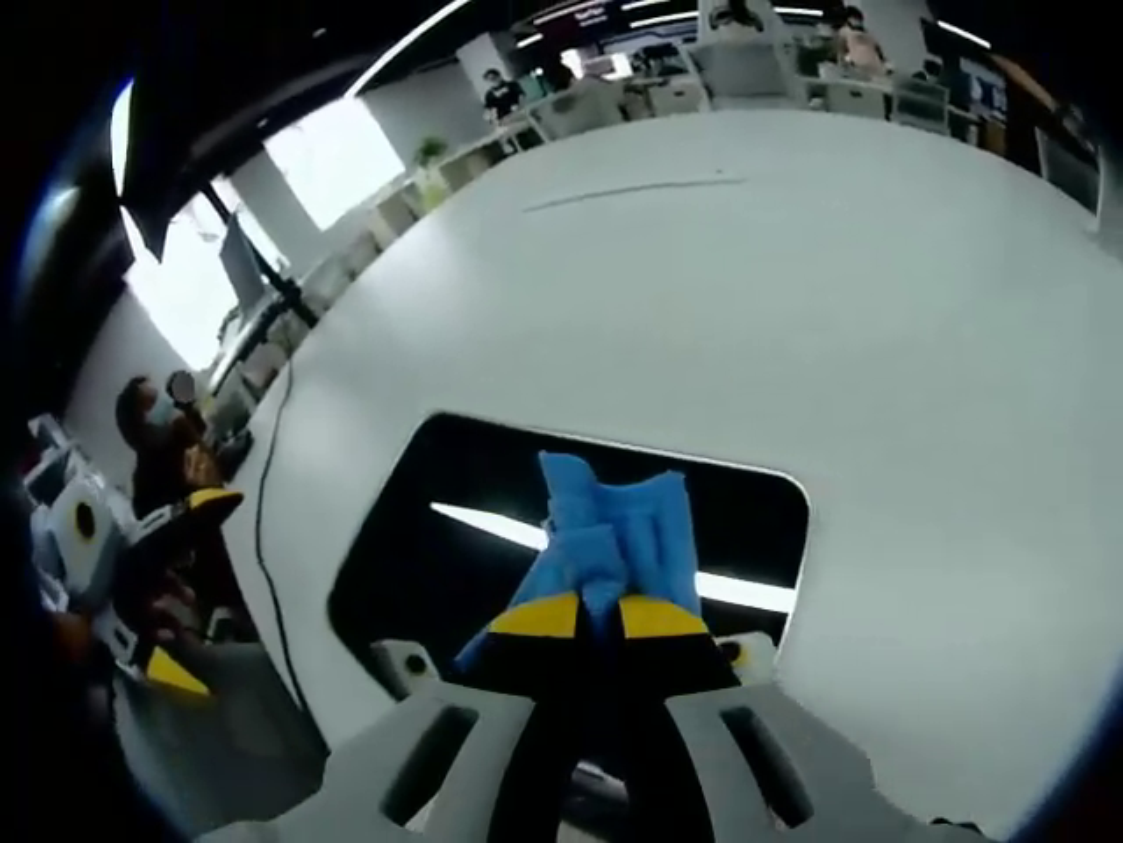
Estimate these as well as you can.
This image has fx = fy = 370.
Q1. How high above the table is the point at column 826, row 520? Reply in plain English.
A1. It's 0.0cm up.

